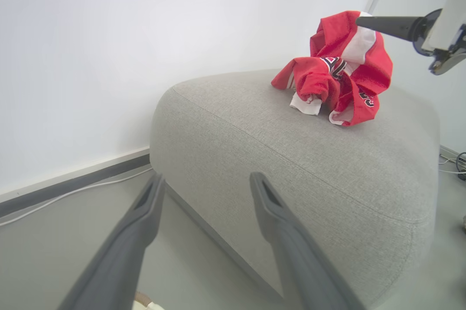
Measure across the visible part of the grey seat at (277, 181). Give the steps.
Real span ~ 55.1 cm
Endpoints: (151, 162), (436, 207)
Span in the image = sqrt((436 - 151)**2 + (207 - 162)**2) = 289 px
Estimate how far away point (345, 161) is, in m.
0.305
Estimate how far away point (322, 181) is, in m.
0.292
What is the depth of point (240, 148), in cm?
35.7
